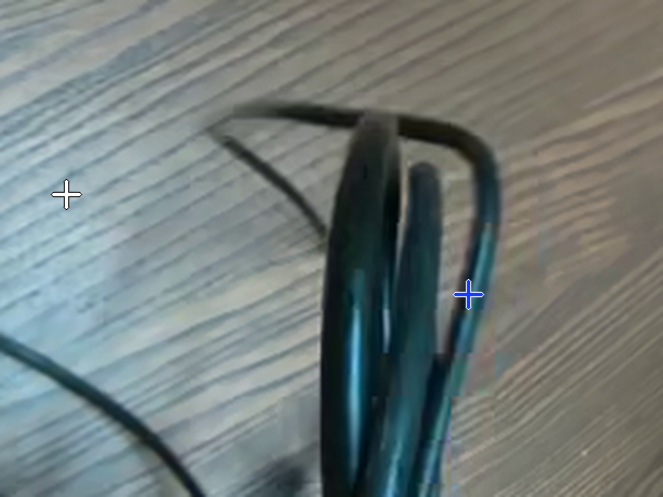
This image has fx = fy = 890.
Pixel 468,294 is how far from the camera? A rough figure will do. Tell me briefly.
I'd estimate 382 mm.
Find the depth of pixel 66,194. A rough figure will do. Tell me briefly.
It's 335 mm away.
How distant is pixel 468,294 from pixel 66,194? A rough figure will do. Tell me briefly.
About 170 mm, straight-line.
